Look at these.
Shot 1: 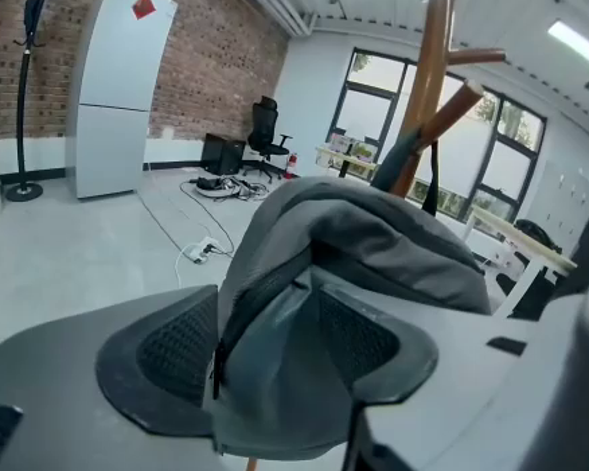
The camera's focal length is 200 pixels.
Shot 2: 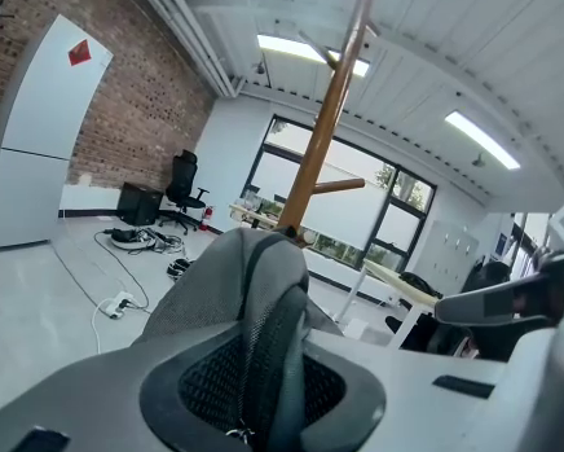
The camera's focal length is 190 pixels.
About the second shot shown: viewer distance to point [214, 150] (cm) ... 330
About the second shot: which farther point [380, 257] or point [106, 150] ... point [380, 257]
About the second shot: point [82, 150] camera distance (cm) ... 127
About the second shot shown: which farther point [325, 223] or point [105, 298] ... point [325, 223]
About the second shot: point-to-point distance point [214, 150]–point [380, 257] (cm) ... 367
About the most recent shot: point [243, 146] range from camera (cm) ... 332
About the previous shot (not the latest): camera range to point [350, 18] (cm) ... 196
